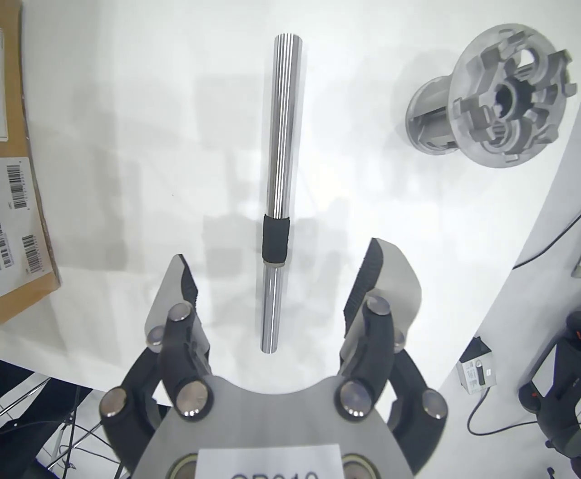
What's the distance from my viewpoint to the spot at (216, 366) (centimetres)? Roughly is fine. Leave out the unit.
23
Identify the one closer to the camera: the spot at (426, 315) or the spot at (331, 193).
spot at (331, 193)
Which is nearer to us in this shot, the spot at (247, 40) or the spot at (464, 373)?
spot at (247, 40)
in the picture how much farther away the spot at (131, 256) is than the spot at (194, 7)
In centimetres, please. Roughly is fine. Leave out the unit.
6
